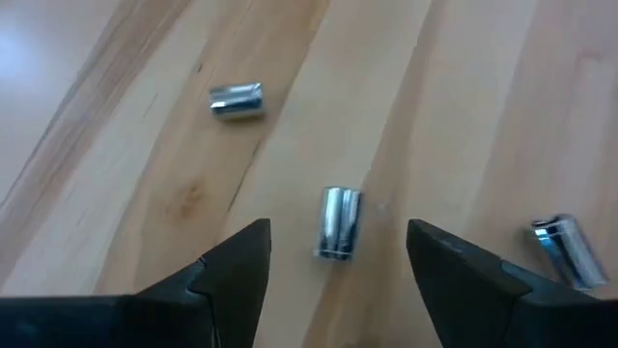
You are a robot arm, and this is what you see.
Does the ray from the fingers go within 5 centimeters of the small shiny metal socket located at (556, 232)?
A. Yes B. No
B
